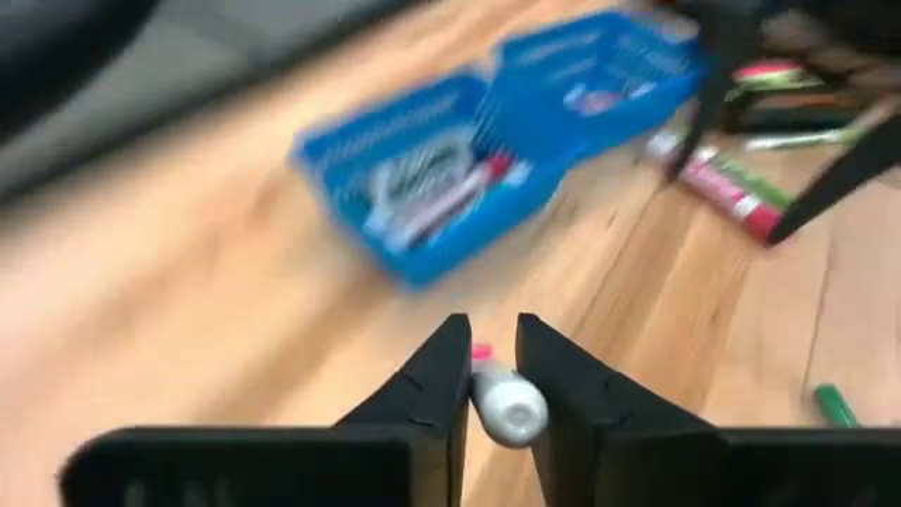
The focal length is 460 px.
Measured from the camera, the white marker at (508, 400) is 7.5 cm away.
